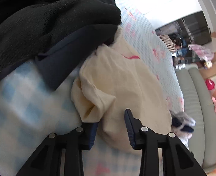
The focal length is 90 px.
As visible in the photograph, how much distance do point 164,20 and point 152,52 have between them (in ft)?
4.776

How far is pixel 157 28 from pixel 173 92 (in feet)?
4.939

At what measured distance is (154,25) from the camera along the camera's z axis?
4.374ft

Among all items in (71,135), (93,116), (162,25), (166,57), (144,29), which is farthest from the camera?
(162,25)

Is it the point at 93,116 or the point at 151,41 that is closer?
the point at 93,116

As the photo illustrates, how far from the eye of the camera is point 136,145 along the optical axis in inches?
2.39

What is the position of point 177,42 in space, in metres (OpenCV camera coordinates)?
(1.414, -0.936, 1.325)

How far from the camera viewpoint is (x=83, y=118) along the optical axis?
0.288ft

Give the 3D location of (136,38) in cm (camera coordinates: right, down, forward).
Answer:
(11.9, -20.9, 34.3)

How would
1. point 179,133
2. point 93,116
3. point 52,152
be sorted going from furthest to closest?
point 179,133
point 93,116
point 52,152

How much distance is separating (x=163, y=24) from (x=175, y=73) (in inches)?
40.02

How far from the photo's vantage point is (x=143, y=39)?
42.8cm

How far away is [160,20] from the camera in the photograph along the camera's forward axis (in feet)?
3.955

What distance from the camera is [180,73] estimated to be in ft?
3.504

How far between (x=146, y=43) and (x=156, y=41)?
16.04 inches

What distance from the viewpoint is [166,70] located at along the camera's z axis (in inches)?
27.48

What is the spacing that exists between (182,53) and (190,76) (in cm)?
83.7

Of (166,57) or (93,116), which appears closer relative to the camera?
(93,116)

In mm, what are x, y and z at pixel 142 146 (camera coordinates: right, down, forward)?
(28, 47, 61)

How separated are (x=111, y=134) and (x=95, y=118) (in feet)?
0.107

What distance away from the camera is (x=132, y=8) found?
0.542 metres

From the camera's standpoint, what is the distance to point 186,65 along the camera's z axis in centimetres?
104.0

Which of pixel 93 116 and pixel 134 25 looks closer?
pixel 93 116
